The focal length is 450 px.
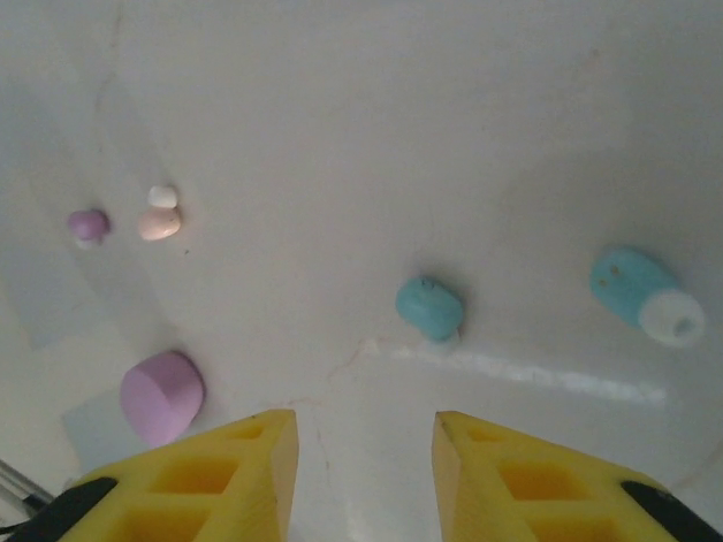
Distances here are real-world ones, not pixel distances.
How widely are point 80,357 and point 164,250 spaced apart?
0.164 meters

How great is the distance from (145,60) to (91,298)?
16.4 cm

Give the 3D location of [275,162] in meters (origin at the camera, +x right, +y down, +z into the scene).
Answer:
(-0.031, -0.039, 0.165)

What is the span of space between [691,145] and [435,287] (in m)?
0.073

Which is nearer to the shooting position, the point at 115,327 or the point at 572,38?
the point at 572,38

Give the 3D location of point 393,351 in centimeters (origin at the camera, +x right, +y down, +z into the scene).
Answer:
(1.2, 3.0, 16.6)

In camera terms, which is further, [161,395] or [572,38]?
[161,395]

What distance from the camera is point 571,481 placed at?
6.6 centimetres

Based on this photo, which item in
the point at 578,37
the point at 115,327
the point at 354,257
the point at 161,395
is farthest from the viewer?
the point at 115,327

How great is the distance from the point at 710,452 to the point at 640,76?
0.326 feet

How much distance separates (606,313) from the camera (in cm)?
12.2

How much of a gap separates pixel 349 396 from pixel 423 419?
0.108 feet

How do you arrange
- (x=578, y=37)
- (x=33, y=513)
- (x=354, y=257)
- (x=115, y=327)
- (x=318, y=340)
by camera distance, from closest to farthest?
(x=578, y=37), (x=354, y=257), (x=318, y=340), (x=115, y=327), (x=33, y=513)

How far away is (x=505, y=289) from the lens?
0.135 m

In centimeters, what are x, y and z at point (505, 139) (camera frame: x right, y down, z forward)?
(3.9, -3.5, 12.0)

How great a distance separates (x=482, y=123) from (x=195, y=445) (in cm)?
10.3

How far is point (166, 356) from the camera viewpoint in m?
0.239

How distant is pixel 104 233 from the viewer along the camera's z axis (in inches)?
9.45

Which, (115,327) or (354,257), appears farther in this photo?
(115,327)

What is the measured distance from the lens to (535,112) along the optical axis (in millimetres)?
114

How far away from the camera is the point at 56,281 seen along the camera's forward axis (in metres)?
0.299

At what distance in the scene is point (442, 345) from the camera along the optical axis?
6.06 inches

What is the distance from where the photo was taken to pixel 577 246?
12.0 centimetres
